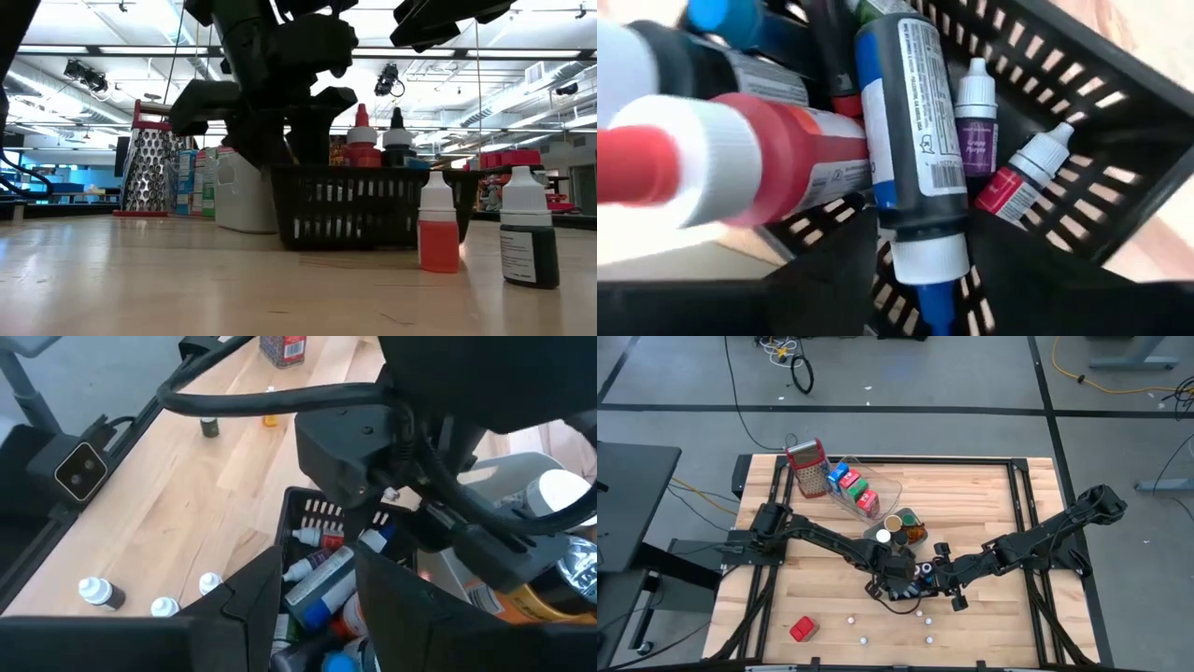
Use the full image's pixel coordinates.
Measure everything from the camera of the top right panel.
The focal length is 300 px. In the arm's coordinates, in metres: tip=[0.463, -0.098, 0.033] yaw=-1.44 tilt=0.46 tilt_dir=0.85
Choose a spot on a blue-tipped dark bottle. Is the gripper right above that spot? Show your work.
Blue-tipped dark bottle: at (912, 159)
Going straight down, the gripper lands at: (925, 223)
Gap right in the image ≈ -0.002 m
Gap up in the image ≈ 0.023 m
Image right, in the arm's axes = (cos(yaw), sin(yaw)) = (cos(-1.44), sin(-1.44)) = (0.130, -0.991)
Image up, in the arm's axes = (-sin(yaw), cos(yaw)) = (0.991, 0.130)
Move = gap right × image right + gap up × image up = -0.002 × (0.130, -0.991) + 0.023 × (0.991, 0.130) = (0.023, 0.005) m
New position = tip + move = (0.463, -0.098) + (0.023, 0.005) = (0.486, -0.093) m
Distance to move = √(0.023² + 0.005²) = 0.024 m
Lined up (within 0.02 m)? 0.024 ≥ 0.02, so no
